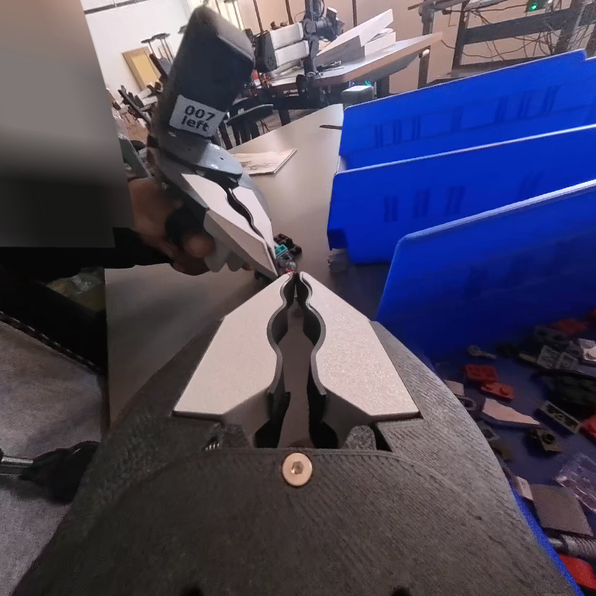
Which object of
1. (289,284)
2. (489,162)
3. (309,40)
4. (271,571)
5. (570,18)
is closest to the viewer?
(271,571)

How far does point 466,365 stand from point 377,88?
171.9 cm

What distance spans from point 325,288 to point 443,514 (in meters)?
0.085

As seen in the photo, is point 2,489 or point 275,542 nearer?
point 275,542

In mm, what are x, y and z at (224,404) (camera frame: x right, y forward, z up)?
(-19, 66, -28)

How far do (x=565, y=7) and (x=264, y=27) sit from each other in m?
4.197

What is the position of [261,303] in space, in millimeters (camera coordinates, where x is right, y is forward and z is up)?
(-16, 105, -2)

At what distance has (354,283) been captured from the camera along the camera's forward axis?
25.0 cm

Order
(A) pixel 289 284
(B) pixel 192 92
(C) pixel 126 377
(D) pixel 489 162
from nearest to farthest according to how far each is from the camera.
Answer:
(A) pixel 289 284
(D) pixel 489 162
(B) pixel 192 92
(C) pixel 126 377

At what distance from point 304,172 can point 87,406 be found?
18.38 inches

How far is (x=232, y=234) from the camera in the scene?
0.570 ft

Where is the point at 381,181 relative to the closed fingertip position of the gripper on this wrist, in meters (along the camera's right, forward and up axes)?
(0.065, 0.035, 0.073)

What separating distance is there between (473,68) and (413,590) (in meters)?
3.856

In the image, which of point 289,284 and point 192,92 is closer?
point 289,284

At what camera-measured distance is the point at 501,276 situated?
0.139m

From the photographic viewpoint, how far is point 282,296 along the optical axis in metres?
0.113

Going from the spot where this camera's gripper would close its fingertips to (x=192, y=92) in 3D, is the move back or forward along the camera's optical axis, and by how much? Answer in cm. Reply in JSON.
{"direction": "forward", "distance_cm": 3.7}

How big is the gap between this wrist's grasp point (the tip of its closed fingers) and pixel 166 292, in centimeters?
23.3

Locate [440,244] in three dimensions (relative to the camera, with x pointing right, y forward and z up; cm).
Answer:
(6.9, 12.1, 2.6)

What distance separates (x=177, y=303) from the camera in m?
0.296

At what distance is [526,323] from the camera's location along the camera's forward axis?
6.62 inches

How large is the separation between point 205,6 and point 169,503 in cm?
25.1

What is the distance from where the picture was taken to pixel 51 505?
149 millimetres

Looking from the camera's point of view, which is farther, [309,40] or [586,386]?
[309,40]

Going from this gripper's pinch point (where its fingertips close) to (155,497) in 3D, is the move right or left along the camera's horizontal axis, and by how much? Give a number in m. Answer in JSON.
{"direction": "left", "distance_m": 0.025}

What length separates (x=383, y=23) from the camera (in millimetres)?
1372

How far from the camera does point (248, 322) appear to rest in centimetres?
9.5
